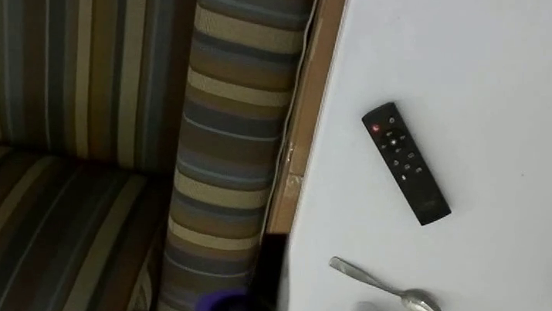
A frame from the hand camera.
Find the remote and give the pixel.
(x=406, y=164)
